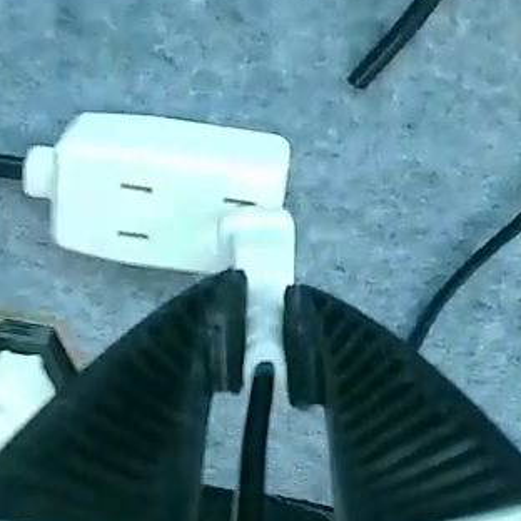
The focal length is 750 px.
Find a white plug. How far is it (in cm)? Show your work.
Pixel: (142, 189)
Endpoints: (141, 264), (164, 117)
Apparent span = √((164 - 141)² + (264 - 117)²) = 149 px
Physical span ≈ 3.3 cm
Distance from the camera = focal length × physical span / apparent span = 750 × 3.3 / 149 = 16.6 cm
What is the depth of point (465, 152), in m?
0.178
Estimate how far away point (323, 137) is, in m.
0.175
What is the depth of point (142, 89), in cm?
16.8
